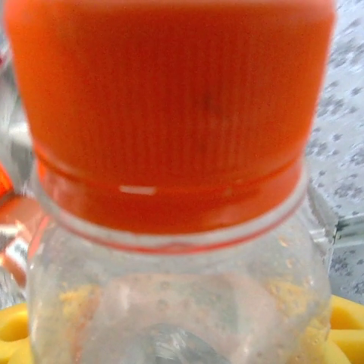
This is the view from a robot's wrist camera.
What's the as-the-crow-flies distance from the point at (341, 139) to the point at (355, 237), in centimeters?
~21.6 centimeters
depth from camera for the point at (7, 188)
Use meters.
~0.226 meters
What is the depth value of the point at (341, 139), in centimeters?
~51.7 centimeters
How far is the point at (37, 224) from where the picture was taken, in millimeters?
~219 millimeters
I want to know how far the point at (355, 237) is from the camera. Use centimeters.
~60.1 centimeters
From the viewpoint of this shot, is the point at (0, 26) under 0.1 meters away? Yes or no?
no
